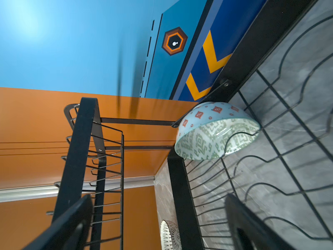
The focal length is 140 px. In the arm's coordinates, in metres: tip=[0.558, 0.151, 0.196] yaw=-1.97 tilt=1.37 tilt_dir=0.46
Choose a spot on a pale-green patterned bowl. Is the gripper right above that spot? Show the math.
Pale-green patterned bowl: pixel (216, 132)
Going straight down, the gripper lands at: (315, 186)
Gap right in the image ≈ -0.118 m
Gap up in the image ≈ 0.068 m
Image right, in the arm's axes = (cos(yaw), sin(yaw)) = (cos(-1.97), sin(-1.97)) = (-0.389, -0.921)
Image up, in the arm's axes = (-sin(yaw), cos(yaw)) = (0.921, -0.389)
Move = gap right × image right + gap up × image up = -0.118 × (-0.389, -0.921) + 0.068 × (0.921, -0.389) = (0.109, 0.082) m
New position = tip + move = (0.558, 0.151) + (0.109, 0.082) = (0.667, 0.233) m
Distance to move = √(0.109² + 0.082²) = 0.136 m
Lined up (within 0.02 m)? 0.136 ≥ 0.02, so no
